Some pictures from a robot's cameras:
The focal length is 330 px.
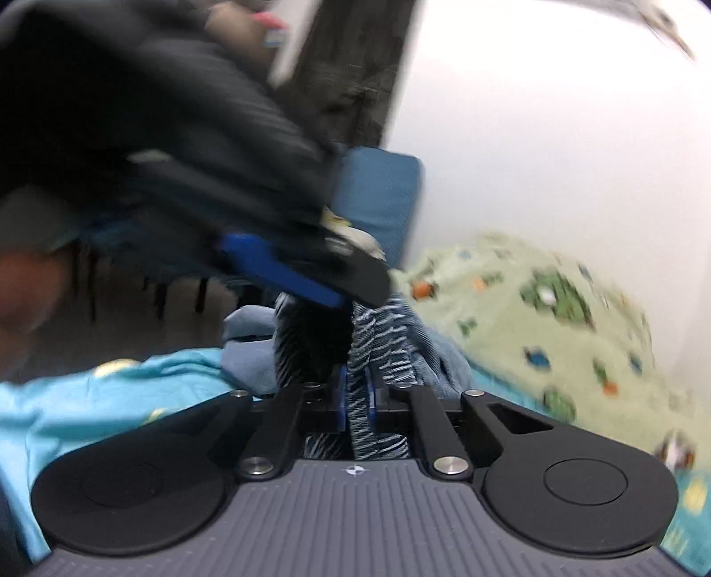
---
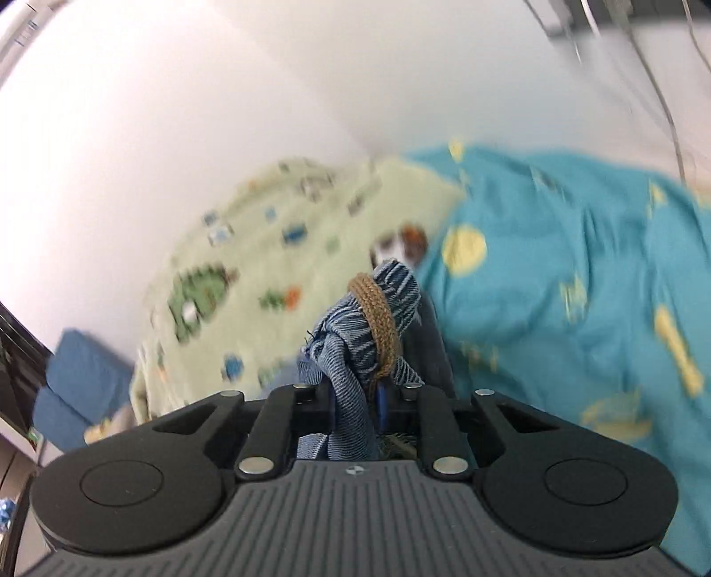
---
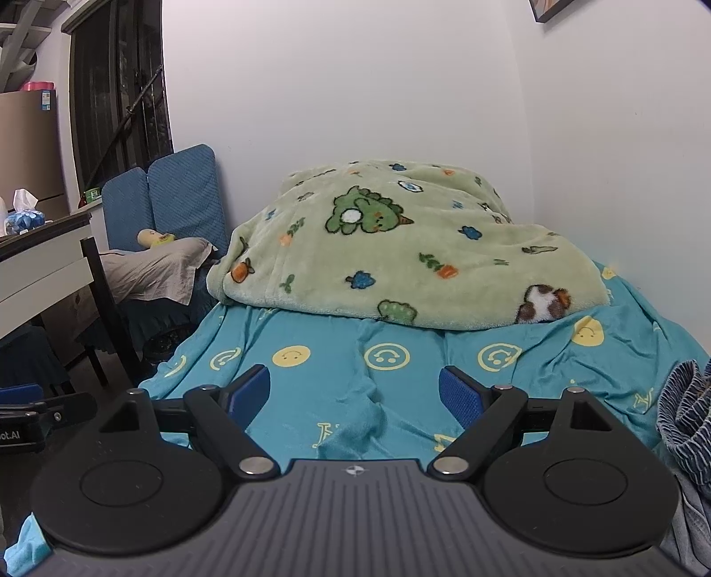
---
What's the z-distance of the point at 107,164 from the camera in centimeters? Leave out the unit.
132.3
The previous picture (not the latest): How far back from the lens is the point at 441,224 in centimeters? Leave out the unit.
43.5
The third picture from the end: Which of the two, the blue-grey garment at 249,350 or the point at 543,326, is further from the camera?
point at 543,326
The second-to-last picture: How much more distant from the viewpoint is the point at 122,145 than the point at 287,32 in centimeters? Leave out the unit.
17.2
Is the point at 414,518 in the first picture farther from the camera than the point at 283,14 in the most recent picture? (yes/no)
no
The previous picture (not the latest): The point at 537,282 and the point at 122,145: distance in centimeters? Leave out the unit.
121.1
